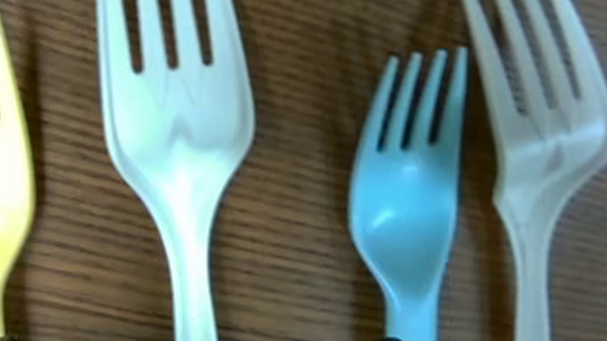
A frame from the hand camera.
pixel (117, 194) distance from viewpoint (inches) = 5.1
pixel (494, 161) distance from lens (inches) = 6.1
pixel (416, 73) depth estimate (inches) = 5.0
